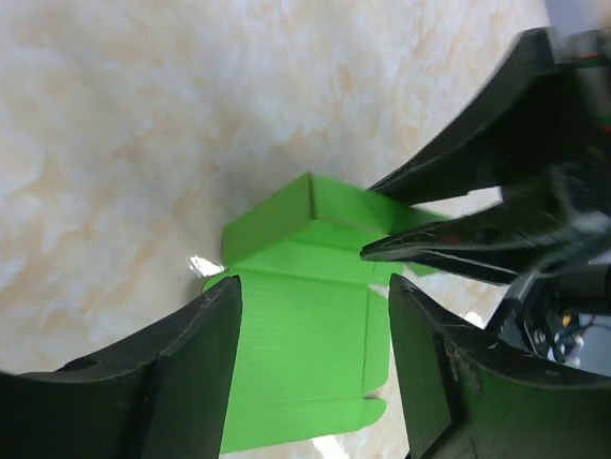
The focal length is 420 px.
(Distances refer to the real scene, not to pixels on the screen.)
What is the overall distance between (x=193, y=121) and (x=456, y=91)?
28.2 centimetres

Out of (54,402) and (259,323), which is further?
(259,323)

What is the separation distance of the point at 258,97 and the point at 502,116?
0.153 meters

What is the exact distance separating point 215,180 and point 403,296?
0.503 feet

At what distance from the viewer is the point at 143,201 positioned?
0.217 meters

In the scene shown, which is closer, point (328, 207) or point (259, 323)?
point (328, 207)

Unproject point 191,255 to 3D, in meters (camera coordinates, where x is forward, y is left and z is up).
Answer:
(0.232, 0.063, -0.014)

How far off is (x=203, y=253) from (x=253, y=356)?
69mm

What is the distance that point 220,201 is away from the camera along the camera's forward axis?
24.4 cm

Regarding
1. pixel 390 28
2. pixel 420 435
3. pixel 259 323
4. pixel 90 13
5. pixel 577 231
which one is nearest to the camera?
pixel 420 435

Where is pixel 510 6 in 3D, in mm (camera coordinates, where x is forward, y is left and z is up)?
(497, -247, 268)

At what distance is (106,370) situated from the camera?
2.70 inches

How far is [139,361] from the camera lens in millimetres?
75

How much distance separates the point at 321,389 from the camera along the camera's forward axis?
11.02 inches

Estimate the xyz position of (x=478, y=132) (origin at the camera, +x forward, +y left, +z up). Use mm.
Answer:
(174, -73, 41)

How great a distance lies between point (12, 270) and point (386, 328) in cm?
24.4

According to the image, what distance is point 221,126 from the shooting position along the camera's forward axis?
248mm

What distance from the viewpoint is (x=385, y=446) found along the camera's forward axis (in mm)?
319

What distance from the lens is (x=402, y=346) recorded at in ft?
0.402

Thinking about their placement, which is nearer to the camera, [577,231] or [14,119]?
[577,231]

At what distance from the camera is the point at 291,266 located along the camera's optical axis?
26.1cm

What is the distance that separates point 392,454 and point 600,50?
300 millimetres

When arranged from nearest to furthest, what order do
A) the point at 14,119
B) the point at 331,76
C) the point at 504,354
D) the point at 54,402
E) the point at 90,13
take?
the point at 54,402 < the point at 504,354 < the point at 14,119 < the point at 90,13 < the point at 331,76
